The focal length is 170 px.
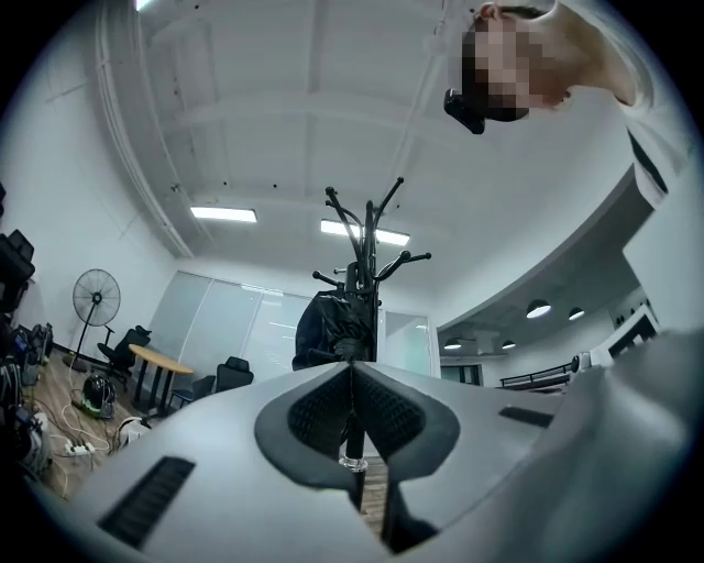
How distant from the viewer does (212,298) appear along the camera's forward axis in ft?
8.49

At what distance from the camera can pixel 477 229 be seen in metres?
2.61

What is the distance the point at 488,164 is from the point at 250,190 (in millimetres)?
4210

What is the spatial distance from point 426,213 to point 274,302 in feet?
10.77

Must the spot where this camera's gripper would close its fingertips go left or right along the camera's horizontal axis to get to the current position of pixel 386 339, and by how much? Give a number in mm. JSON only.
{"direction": "right", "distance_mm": 628}

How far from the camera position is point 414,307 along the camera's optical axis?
11.076 ft

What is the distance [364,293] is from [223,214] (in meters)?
2.82

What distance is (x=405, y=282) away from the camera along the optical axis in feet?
12.10

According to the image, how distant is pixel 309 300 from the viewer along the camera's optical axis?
117.63 inches

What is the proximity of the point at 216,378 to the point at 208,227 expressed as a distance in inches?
118.02

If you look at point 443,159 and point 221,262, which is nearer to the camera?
point 443,159

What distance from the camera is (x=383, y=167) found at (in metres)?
2.31

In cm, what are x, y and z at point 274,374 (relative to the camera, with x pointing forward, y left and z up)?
(219.7, 117.6, -141.7)

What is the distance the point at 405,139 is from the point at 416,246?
2.10m

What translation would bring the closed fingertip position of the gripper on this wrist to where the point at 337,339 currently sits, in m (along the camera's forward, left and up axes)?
(0.187, 0.035, -0.054)

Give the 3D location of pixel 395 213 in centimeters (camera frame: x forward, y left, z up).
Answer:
(299.1, -82.9, 129.1)

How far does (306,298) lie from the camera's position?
2996mm

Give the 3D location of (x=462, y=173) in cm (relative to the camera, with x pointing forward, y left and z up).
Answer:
(212.1, -179.2, 175.8)

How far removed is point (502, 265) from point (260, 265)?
4.34m

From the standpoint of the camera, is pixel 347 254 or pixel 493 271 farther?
pixel 347 254

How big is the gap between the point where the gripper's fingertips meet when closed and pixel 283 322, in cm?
289.5

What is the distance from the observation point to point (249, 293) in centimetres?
283.8

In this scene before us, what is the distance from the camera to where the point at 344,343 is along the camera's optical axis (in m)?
0.29

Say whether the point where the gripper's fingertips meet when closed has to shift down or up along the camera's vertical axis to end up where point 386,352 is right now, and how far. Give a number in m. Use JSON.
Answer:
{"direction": "down", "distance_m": 1.216}

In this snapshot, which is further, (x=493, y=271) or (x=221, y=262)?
(x=221, y=262)
